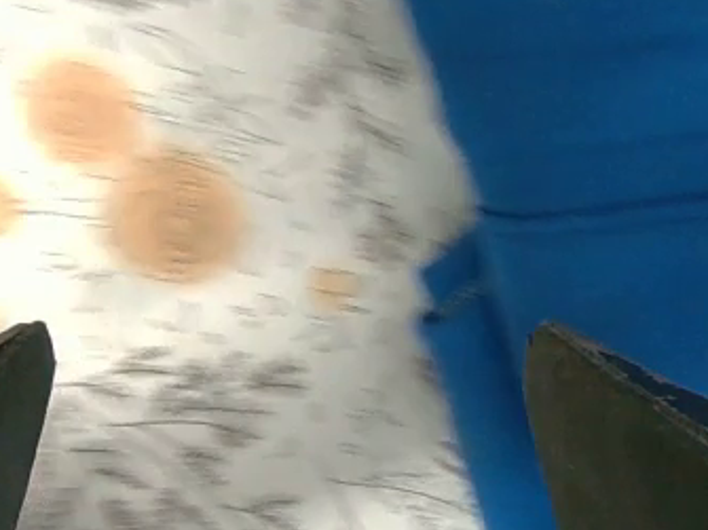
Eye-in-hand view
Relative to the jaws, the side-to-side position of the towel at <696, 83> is 10.1 cm to the right.
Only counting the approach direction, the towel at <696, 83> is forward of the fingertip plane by 7.8 cm.
